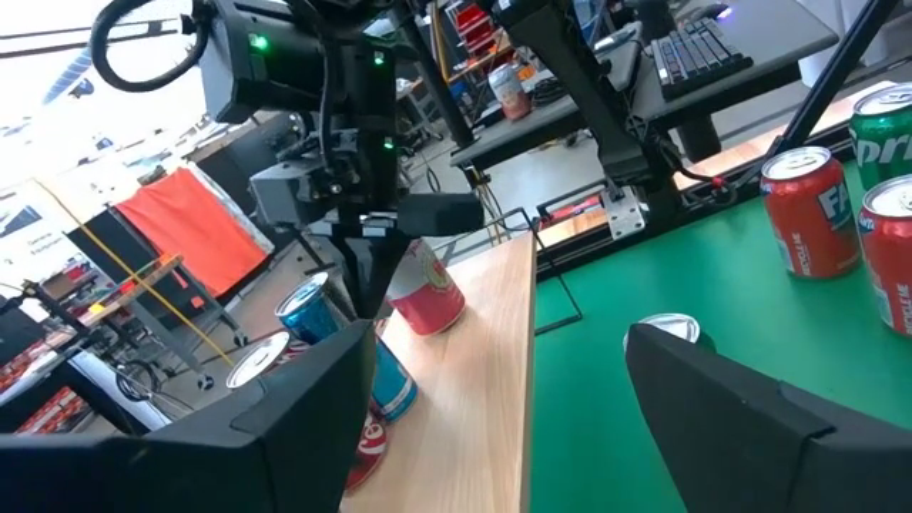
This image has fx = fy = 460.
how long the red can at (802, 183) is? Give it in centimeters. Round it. 13
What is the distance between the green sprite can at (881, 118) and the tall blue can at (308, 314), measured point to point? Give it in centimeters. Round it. 54
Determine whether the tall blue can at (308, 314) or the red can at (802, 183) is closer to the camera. tall blue can
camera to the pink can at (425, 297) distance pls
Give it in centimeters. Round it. 45
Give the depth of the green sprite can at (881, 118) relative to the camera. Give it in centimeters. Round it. 43
